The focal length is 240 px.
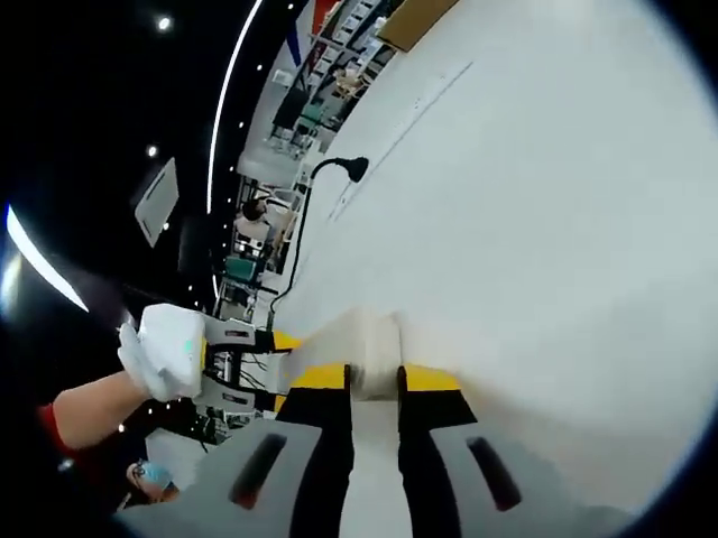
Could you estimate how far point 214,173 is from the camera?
4.695 metres

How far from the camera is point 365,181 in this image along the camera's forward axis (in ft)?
1.146

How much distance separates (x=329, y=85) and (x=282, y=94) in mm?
1381

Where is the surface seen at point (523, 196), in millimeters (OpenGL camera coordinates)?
(84, 36, -107)

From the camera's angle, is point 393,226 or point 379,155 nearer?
point 393,226

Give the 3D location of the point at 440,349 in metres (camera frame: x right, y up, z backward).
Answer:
(0.042, -0.051, -0.130)

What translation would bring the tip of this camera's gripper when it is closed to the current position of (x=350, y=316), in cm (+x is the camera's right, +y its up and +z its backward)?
(-2.2, 2.3, -1.1)

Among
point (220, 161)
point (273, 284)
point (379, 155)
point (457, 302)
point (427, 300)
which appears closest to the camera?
point (457, 302)

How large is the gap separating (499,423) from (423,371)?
0.048 meters

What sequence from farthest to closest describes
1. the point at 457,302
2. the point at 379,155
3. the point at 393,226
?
the point at 379,155, the point at 393,226, the point at 457,302

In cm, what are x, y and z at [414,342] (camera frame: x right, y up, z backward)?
(3.0, -5.4, -15.1)

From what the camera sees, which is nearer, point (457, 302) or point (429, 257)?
point (457, 302)

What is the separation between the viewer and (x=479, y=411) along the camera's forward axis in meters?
0.091

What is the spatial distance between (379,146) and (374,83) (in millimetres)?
532

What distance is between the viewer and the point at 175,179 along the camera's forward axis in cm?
259.0

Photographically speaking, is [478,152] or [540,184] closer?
[540,184]

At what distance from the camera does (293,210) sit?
7.609ft

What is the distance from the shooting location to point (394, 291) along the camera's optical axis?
0.193 meters

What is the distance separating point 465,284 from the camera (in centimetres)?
13.0

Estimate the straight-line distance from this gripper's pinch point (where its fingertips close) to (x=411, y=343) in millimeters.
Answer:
32

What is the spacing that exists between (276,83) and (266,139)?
1590 mm

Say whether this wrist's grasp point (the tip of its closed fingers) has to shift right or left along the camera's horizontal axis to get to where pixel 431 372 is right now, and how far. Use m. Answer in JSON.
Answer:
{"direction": "right", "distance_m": 0.018}

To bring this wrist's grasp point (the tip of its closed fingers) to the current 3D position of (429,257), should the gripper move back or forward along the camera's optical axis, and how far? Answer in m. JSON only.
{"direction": "forward", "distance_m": 0.039}

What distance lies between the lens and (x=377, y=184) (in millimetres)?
299

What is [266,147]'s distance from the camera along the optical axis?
17.322ft

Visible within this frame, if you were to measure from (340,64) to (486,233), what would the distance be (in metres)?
5.813

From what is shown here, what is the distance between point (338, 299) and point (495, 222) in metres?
0.218
